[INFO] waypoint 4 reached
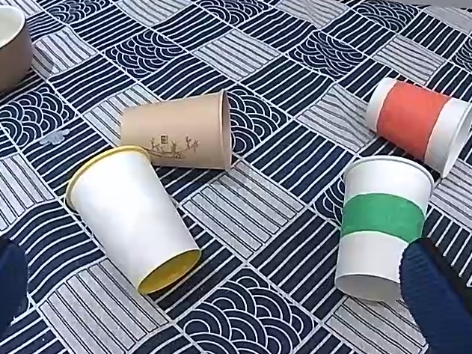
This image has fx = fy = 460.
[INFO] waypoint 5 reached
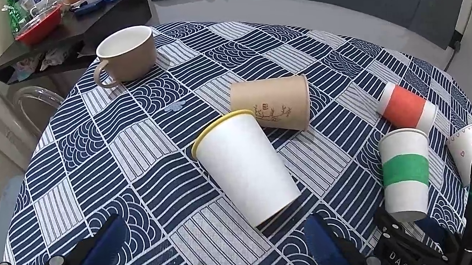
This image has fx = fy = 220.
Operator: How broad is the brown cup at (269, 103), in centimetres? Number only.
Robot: 5.5
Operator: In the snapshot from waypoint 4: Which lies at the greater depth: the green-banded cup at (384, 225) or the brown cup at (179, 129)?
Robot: brown cup
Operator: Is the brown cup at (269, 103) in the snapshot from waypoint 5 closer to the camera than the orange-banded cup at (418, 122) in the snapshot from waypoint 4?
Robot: Yep
